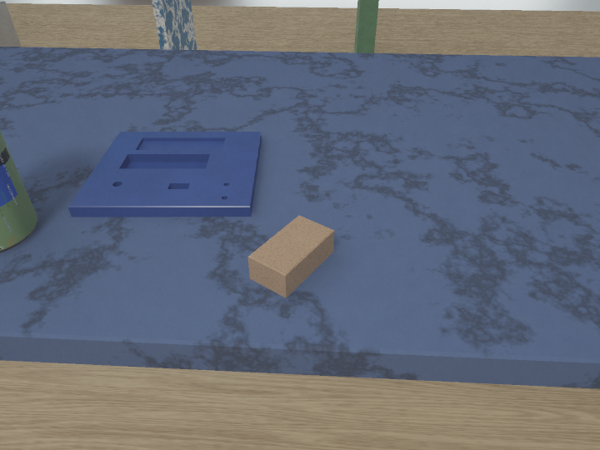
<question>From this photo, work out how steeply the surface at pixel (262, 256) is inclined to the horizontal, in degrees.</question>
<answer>0</answer>
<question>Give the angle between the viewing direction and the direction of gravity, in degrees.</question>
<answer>53</answer>
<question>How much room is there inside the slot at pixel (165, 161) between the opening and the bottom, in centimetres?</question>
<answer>1</answer>
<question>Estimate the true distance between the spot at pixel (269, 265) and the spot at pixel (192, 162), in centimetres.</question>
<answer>20</answer>
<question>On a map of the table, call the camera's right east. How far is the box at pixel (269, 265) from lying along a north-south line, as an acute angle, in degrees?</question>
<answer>36</answer>
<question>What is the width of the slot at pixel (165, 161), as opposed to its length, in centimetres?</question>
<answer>3</answer>
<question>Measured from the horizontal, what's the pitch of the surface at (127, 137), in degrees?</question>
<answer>0</answer>
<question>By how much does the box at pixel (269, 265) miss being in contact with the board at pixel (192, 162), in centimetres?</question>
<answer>5</answer>
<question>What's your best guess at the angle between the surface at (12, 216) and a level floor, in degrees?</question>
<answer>90</answer>
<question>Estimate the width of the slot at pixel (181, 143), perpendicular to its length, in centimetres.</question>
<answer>3</answer>
